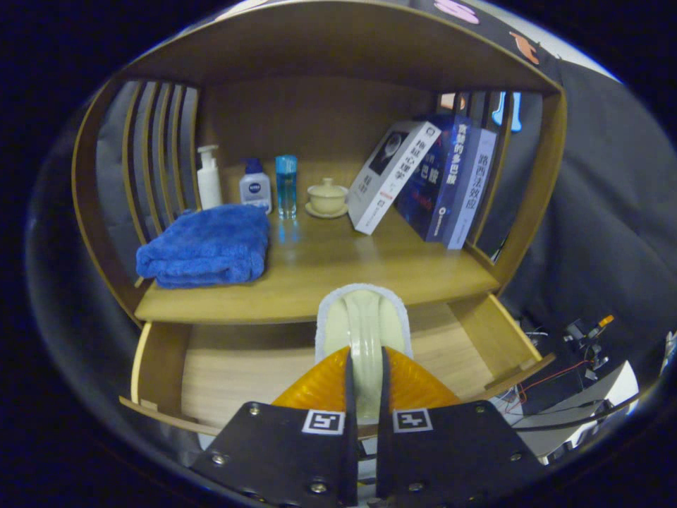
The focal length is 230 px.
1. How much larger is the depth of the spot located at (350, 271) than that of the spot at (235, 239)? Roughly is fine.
4 centimeters.
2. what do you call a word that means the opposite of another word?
an antonym
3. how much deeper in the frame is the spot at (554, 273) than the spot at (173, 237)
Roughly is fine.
45 centimeters.
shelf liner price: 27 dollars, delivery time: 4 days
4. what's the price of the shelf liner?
the shelf liner costs 27 dollars.
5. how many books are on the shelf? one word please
three
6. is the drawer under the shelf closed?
no, it's pulled open.
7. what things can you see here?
there's a blue towel, a few bottles, a lidded cup on a saucer, some books, a wooden shelf with an open drawer, and a gripper holding a pale object.
